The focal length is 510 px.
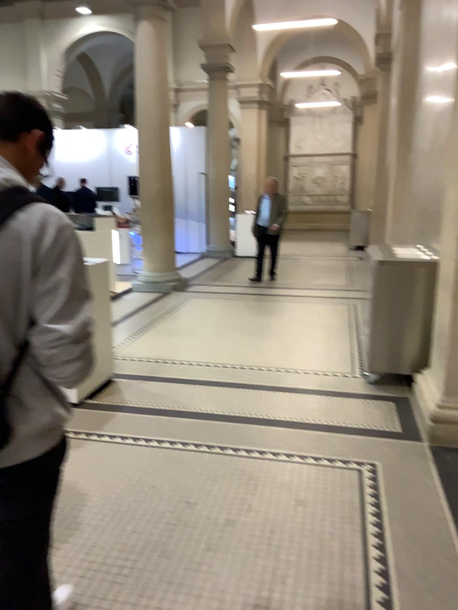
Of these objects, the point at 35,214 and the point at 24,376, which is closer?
the point at 35,214

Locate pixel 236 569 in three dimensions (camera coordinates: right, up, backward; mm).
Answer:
(25, -1093, -2086)

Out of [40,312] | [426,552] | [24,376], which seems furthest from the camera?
[426,552]

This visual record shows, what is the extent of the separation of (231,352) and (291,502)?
2429 millimetres

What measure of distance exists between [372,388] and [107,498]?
90.5 inches

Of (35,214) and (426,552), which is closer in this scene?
(35,214)

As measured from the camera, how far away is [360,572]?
6.83 ft

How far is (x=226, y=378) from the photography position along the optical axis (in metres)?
4.25

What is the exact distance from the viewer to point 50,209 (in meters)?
1.04

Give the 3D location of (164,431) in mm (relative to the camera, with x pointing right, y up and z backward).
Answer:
(-424, -833, -3303)

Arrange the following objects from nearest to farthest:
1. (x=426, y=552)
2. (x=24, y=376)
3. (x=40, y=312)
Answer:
(x=40, y=312), (x=24, y=376), (x=426, y=552)

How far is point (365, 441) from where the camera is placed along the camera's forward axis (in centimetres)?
316

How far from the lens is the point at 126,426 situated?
132 inches

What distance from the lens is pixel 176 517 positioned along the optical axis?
2.42 meters

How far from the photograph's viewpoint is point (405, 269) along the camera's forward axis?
379 cm

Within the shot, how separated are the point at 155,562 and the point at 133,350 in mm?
2950

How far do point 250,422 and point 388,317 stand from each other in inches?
53.2

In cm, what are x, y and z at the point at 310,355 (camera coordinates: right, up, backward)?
(76, -49, -480)

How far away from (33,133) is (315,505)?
210 centimetres

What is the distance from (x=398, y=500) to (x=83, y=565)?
1.52 metres

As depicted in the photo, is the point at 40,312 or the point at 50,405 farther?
the point at 50,405

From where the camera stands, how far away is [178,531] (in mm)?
2316

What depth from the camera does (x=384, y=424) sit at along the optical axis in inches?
134
